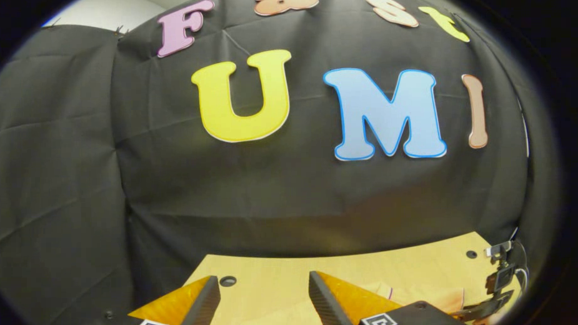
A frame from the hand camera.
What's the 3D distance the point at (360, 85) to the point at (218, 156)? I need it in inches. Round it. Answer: It's about 22in.
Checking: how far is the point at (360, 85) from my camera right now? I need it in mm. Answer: The camera is 593mm from the point at (360, 85).
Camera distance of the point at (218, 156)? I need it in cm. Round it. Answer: Depth: 68cm.
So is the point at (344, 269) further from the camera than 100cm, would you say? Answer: No
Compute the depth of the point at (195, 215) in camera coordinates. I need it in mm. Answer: I'd say 699mm.
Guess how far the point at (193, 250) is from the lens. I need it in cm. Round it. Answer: Roughly 71cm from the viewpoint.
